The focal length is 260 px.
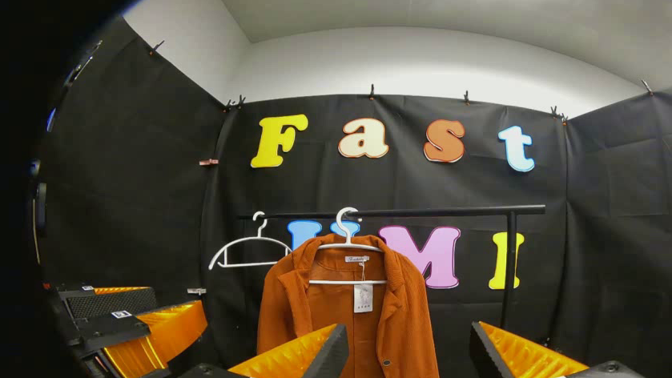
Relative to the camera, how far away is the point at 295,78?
64.84 inches

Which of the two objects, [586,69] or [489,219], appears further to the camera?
[586,69]

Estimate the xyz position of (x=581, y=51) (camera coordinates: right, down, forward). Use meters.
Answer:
(2.240, -1.776, 1.304)

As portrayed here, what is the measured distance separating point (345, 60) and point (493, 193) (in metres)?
1.490

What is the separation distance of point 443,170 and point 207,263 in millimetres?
1247

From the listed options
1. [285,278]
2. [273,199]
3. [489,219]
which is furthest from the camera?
[273,199]

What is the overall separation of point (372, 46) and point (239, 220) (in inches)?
66.72

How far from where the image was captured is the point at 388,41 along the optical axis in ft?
5.757

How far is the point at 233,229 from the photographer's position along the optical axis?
1.198 meters

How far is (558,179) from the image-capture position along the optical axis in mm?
903

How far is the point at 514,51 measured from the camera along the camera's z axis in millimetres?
1566

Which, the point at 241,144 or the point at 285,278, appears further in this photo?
the point at 241,144

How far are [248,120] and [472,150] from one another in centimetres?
119.3

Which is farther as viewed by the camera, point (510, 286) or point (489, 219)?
point (489, 219)

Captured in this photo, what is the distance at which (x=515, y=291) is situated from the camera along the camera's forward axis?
2.767ft

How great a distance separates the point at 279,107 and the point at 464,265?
1298 millimetres

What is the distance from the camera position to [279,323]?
1.581ft

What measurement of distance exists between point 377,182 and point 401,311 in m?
0.710

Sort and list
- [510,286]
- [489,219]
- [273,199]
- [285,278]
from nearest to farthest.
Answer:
[510,286] < [285,278] < [489,219] < [273,199]

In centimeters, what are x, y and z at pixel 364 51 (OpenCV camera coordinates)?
(12.9, -120.9, 172.7)

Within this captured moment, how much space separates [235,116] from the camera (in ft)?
4.499

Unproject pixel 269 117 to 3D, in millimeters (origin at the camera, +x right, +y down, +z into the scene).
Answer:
(-384, -443, 1338)

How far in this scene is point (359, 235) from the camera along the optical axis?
3.500ft
